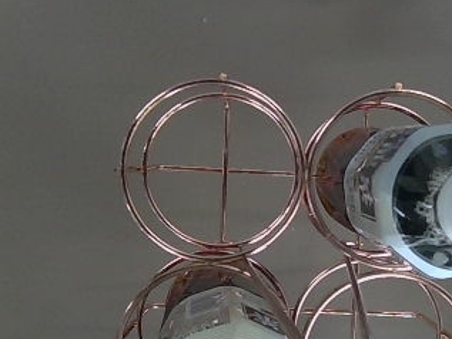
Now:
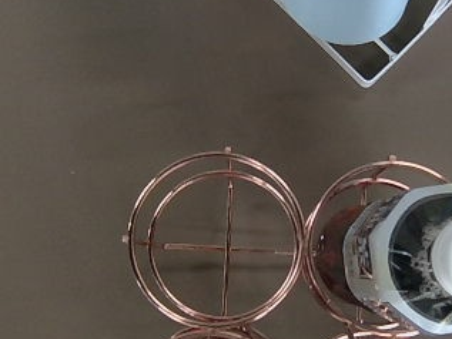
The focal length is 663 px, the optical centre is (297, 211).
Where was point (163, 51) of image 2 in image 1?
out of view
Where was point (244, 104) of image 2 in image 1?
out of view
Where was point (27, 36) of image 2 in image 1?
out of view
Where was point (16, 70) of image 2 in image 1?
out of view
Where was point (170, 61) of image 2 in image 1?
out of view
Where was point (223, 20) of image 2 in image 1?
out of view
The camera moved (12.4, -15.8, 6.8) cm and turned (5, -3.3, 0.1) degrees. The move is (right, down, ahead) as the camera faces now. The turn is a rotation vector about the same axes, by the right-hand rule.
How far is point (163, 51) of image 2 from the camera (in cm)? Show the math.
Same point in image 1: out of view, so can't triangulate
Depth by eye ≈ 46.0 cm
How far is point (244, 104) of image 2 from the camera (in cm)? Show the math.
Same point in image 1: out of view, so can't triangulate
Depth by eye ≈ 45.9 cm
